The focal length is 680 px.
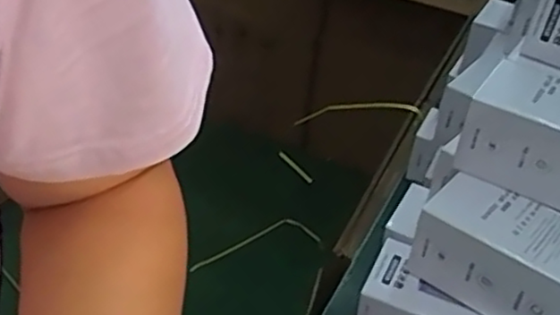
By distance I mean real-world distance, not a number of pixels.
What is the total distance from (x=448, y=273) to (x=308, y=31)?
1.494 meters

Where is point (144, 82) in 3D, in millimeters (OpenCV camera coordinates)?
(-53, -29, 262)

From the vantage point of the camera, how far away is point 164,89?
265mm

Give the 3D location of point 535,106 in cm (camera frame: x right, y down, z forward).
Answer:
(18.7, -3.7, 51.1)

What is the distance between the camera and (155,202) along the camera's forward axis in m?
0.338

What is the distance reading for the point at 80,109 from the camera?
0.261m

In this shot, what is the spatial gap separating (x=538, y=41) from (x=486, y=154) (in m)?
0.102

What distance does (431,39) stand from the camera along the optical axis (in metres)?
1.559

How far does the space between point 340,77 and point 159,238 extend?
160.9cm

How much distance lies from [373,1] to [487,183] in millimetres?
1245

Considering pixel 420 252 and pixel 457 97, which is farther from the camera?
pixel 457 97

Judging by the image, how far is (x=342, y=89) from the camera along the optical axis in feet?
6.259

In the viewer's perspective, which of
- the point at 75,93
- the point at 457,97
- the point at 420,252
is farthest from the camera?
the point at 457,97

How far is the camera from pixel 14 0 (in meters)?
0.204

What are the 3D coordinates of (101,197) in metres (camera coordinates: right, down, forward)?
(-0.085, 0.019, 0.319)

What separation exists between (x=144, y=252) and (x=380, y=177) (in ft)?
2.133

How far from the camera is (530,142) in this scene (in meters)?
0.513

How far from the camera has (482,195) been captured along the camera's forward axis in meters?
0.559

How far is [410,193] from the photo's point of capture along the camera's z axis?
2.157ft

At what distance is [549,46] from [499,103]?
0.255 ft

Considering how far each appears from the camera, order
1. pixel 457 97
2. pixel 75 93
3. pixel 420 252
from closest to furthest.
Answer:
pixel 75 93
pixel 420 252
pixel 457 97
